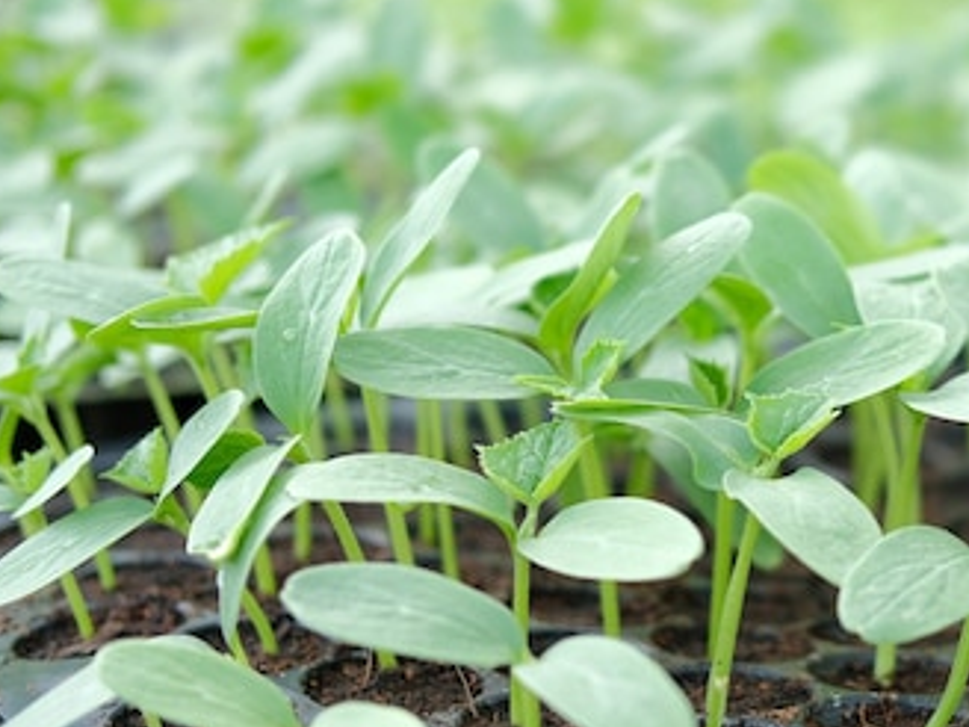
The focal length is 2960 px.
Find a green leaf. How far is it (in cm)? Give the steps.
Position in the image: (406, 613)
Endpoints: (285, 586), (527, 642)
Apparent size = sqrt((527 - 285)**2 + (642 - 586)**2) = 248 px
Physical size ~ 4.0 cm
Distance from the camera = focal length * physical size / apparent size = 2960 * 4.0 / 248 = 47.7 cm
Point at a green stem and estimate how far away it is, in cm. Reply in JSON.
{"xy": [725, 648], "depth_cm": 53.0}
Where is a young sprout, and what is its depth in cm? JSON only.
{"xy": [220, 713], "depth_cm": 47.6}
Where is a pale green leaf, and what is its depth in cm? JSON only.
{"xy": [615, 698], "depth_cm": 45.6}
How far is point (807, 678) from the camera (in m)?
0.582
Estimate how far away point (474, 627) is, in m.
0.476
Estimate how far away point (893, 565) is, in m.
0.491
